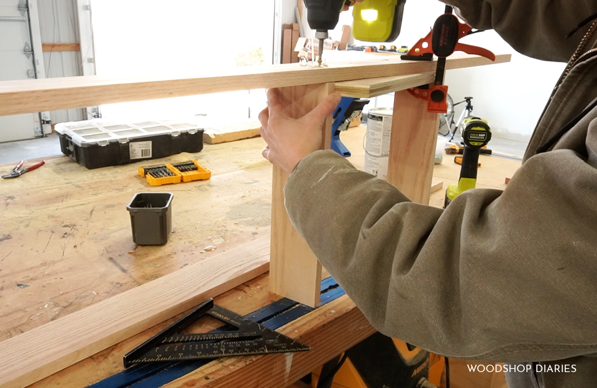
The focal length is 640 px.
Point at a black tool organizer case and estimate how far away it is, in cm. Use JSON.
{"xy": [126, 141], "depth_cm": 174.5}
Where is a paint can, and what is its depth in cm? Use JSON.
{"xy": [378, 141], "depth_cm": 166.5}
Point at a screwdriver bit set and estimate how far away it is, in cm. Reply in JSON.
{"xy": [173, 172], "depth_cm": 167.7}
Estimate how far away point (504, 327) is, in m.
0.85
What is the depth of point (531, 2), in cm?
126.9
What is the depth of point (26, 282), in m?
1.21
